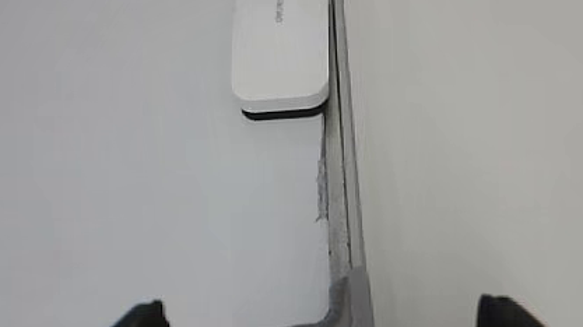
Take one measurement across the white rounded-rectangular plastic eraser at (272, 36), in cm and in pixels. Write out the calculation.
Actual span ≈ 6.1 cm
Endpoints: (234, 36), (327, 36)
Span in pixels = 327 - 234 = 93 px
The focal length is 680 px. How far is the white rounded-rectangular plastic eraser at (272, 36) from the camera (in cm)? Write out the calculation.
Distance = focal length × actual span / span in pixels = 680 × 6.1 / 93 = 44.6 cm
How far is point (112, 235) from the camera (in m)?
0.37
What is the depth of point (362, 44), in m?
0.45
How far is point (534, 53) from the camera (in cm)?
42.7
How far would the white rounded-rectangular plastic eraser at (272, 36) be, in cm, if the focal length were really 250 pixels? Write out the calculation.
Distance = focal length × actual span / span in pixels = 250 × 6.1 / 93 = 16.4 cm
